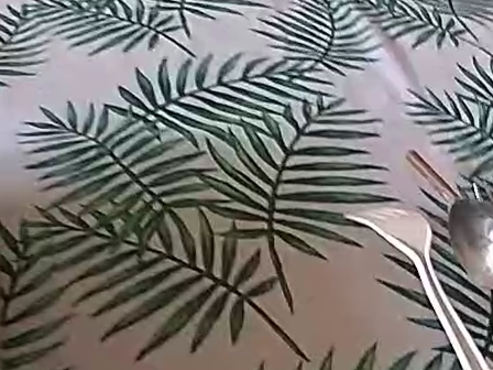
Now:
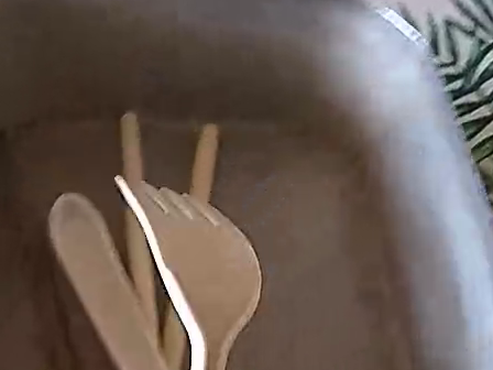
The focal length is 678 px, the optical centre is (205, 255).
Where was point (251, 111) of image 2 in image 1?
out of view
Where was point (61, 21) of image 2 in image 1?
out of view
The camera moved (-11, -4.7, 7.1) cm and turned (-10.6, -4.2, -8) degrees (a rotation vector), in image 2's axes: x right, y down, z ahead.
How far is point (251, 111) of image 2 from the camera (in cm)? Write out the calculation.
Same point in image 1: out of view, so can't triangulate
Depth by eye ≈ 19.7 cm
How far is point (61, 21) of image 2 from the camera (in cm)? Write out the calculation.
Same point in image 1: out of view, so can't triangulate
Depth by eye ≈ 16.5 cm
